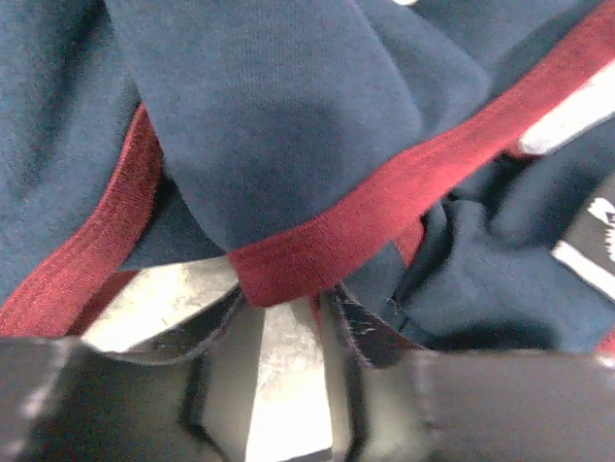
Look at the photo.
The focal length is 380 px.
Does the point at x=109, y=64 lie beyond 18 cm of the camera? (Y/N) N
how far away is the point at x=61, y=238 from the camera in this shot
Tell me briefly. The point at x=61, y=238 has a depth from the camera of 9.7 cm.
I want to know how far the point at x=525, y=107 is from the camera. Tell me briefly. The point at x=525, y=107 is at a depth of 10.5 cm.
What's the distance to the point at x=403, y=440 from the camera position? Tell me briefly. In this image, the depth of the point at x=403, y=440 is roughly 3.5 cm.
